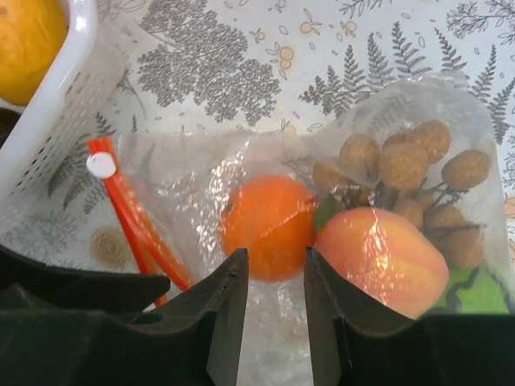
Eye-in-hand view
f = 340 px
If the robot must leave behind whichever item appears nearer the bottom of the photo, which of the orange round fruit at (267, 216) or the smooth orange fruit at (33, 28) does it take? -> The smooth orange fruit.
To slide the smooth orange fruit at (33, 28) away from the orange round fruit at (267, 216), which way should I push it, right or left, from the camera's view? -> Left.
When the smooth orange fruit at (33, 28) and the orange round fruit at (267, 216) are slid together sideways, which edge of the orange round fruit at (267, 216) makes contact, left or right? -> Left.
A caption banner slides in from one edge of the photo. From which edge, top or bottom, must it come to cover the smooth orange fruit at (33, 28) before the orange round fruit at (267, 216)? -> Top.
